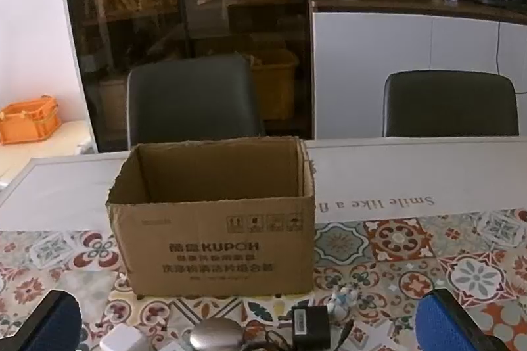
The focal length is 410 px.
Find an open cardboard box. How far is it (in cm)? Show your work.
Position in the image: (220, 229)
Endpoints: (109, 220), (315, 215)
Apparent size = sqrt((315 - 109)^2 + (220 - 215)^2) = 206 px
True size ≈ 23.2 cm
Distance from the camera = focal length * true size / apparent size = 410 * 23.2 / 206 = 46.2 cm
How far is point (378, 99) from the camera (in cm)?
128.3
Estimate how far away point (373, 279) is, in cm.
51.2
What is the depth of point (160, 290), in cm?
50.3
